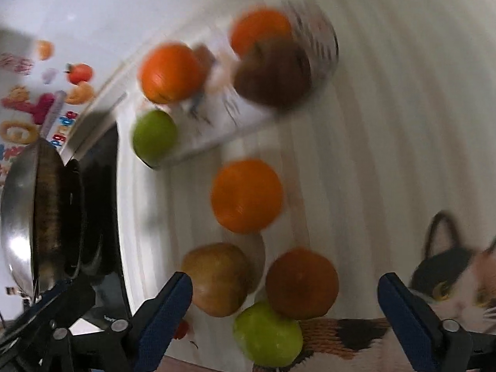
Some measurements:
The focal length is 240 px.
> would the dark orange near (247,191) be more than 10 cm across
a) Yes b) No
b) No
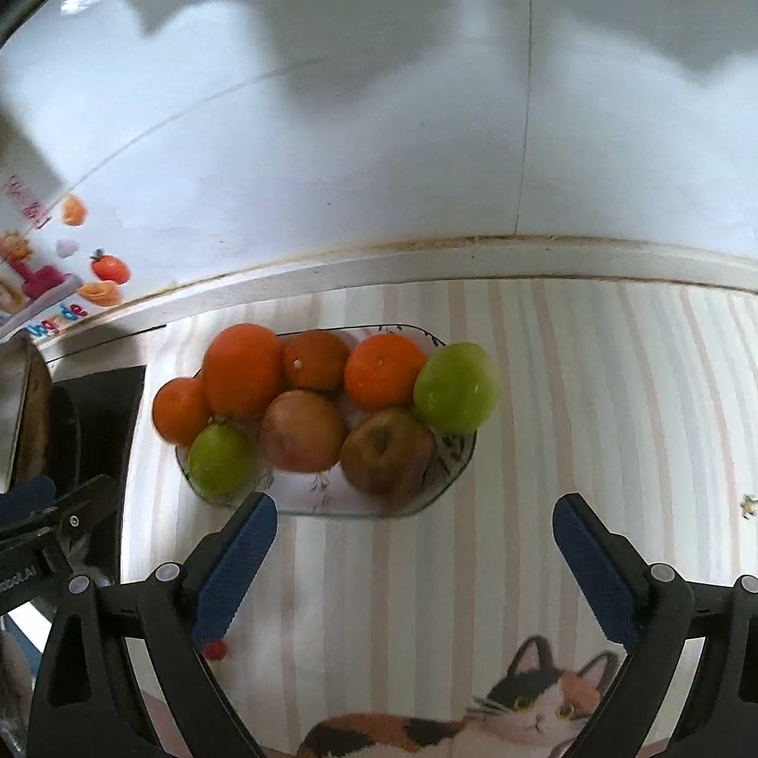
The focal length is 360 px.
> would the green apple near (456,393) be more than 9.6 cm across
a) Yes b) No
b) No
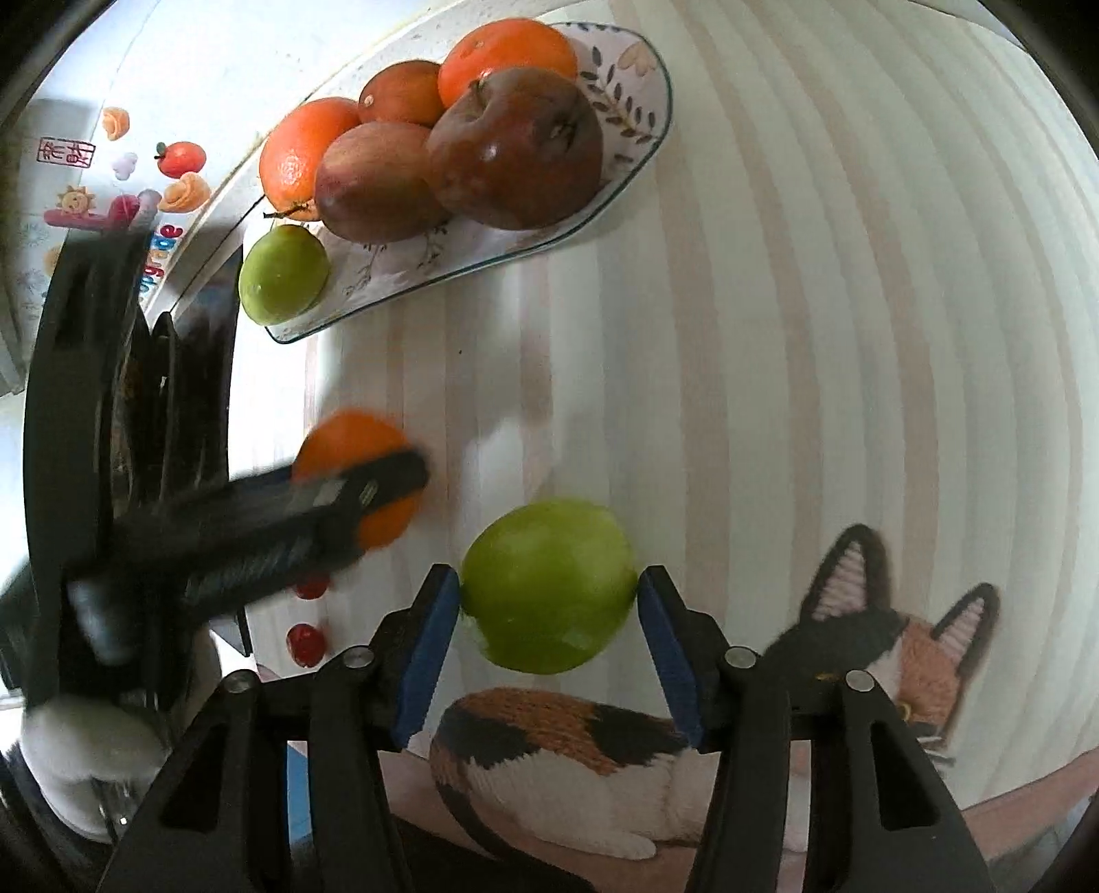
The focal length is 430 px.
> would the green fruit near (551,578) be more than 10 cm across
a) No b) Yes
a) No
